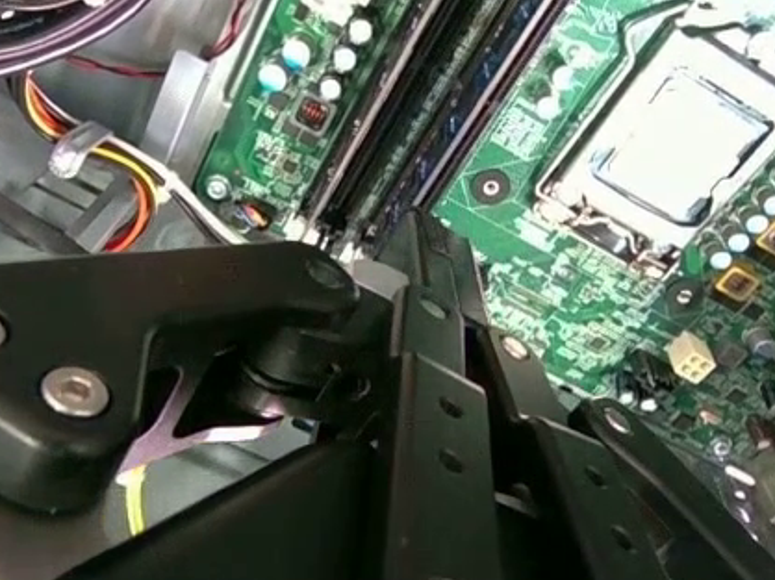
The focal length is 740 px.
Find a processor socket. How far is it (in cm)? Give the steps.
Location: (688, 125)
Endpoints: (590, 241), (743, 57)
Span in the image = √((743 − 590)² + (241 − 57)²) = 239 px
Actual span ≈ 6.6 cm
Depth = focal length × actual span ÷ span in the image = 740 × 6.6 ÷ 239 = 20.4 cm
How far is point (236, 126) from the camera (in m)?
0.223
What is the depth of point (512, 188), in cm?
22.6
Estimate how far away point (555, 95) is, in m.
0.208
